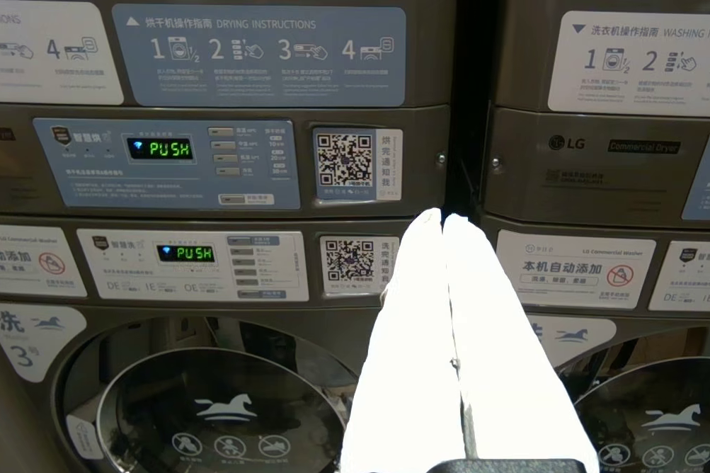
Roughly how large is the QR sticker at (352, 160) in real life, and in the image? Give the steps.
Actual size ≈ 6.3 cm
Edge pixels: (317, 160), (372, 160)
Size in the image = 372 - 317 = 55 px
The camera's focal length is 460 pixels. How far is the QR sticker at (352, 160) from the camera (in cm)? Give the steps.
Distance from the camera = focal length * actual size / size in the image = 460 * 6.3 / 55 = 52.7 cm
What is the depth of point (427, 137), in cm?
53.4
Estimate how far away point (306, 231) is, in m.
0.577
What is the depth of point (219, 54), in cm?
46.9
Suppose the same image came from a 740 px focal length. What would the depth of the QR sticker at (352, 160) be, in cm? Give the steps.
Distance from the camera = focal length * actual size / size in the image = 740 * 6.3 / 55 = 84.8 cm
